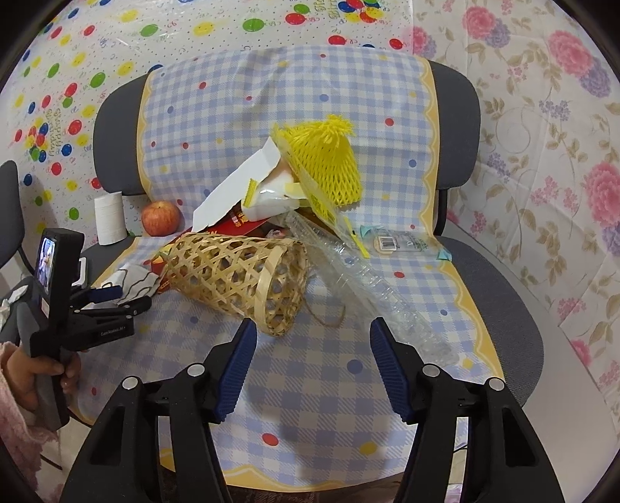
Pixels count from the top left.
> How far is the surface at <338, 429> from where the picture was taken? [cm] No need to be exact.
16 centimeters.
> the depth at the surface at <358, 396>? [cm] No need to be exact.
18 centimeters.
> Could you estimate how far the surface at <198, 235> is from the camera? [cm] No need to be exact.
22 centimeters.
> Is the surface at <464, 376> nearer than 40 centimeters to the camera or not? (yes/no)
Yes.
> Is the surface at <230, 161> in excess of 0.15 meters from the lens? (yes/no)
Yes.
